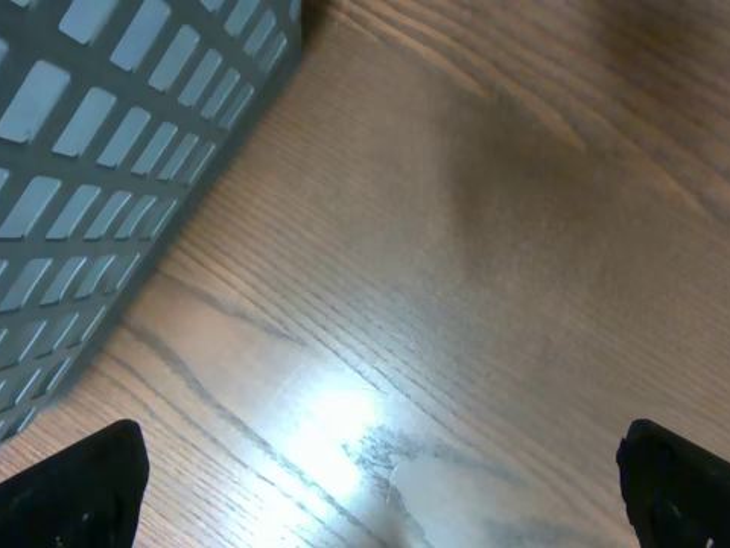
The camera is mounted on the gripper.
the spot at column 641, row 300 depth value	27.1 cm
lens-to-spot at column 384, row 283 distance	29.7 cm
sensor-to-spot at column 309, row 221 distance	30.5 cm
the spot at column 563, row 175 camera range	27.9 cm
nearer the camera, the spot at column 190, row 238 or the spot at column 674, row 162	The spot at column 674, row 162
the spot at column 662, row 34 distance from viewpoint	27.0 cm
